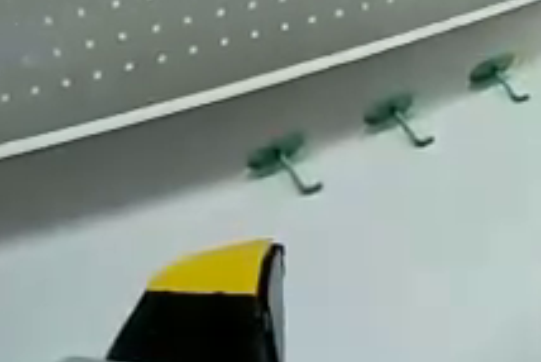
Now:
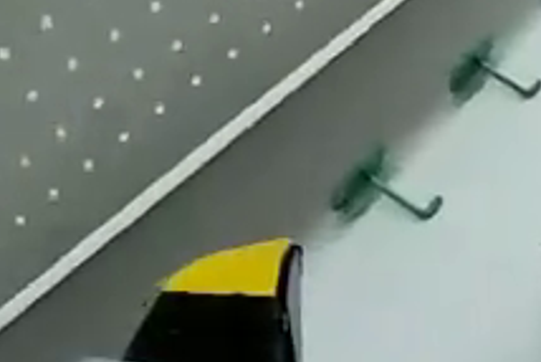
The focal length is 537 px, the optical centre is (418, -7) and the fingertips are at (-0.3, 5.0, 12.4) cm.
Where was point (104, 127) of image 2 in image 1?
[87, 63]
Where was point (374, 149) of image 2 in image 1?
[292, 136]
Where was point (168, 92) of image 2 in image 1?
[139, 57]
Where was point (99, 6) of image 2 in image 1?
out of view
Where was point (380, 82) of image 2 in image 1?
[318, 102]
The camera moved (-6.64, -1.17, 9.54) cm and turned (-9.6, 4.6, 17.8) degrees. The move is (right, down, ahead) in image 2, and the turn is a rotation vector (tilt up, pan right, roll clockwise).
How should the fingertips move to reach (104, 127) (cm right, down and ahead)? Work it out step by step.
In image 1: (87, 63)
Lens distortion: too large to triangulate
Depth by eye ≈ 23.1 cm
Right of the camera ≈ -15.8 cm
Down from the camera ≈ 6.7 cm
From the fingertips = (right, down, depth) − fingertips = (-15.8, 6.7, 23.1) − (-0.3, 5.0, 12.4) = (-15.5, 1.7, 10.7) cm
Is that point where the fingertips would close? no
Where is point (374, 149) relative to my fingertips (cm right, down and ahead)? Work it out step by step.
In image 1: (292, 136)
Lens distortion: small
With the camera's turn undone = (292, 136) rotated by (9.6, -4.6, -17.8) degrees = (287, 83)
Shift in x = 287 − 374 = -87 px
Pixels from centre = 287 − 418 = -131 px
Depth = (focal length × move right − pixels from centre × move ahead) / shift = (537 × (-6.64) − (-131) × 9.54) / (-87) = (-3565.68 − (-1249.74)) / (-87) = -2315.94 / (-87) = 26.6 cm
Right of the camera ≈ -2.3 cm
Down from the camera ≈ 8.0 cm
From the fingertips = (right, down, depth) − fingertips = (-2.3, 8.0, 26.6) − (-0.3, 5.0, 12.4) = (-2.0, 3.0, 14.2) cm
Is that point where the fingertips would close? no
